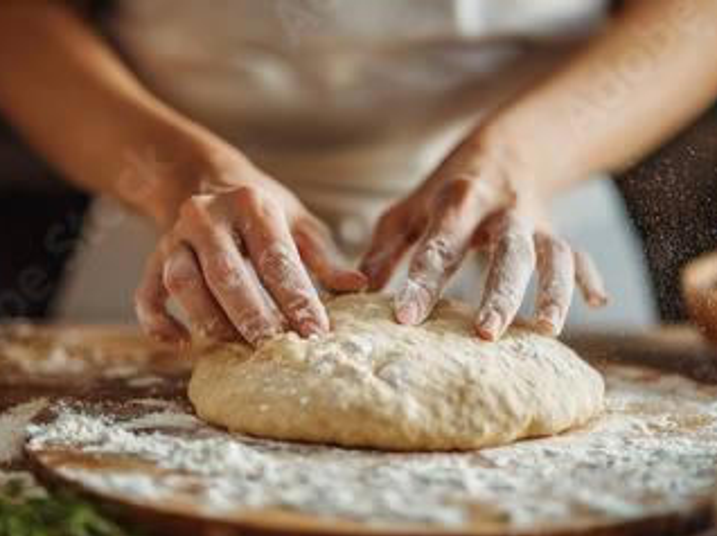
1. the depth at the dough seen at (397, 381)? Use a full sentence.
From where the picture was taken, the dough seen at (397, 381) is about 86.7 centimeters away.
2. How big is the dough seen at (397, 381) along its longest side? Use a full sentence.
The longest measurement of the dough seen at (397, 381) is around 22.0 centimeters.
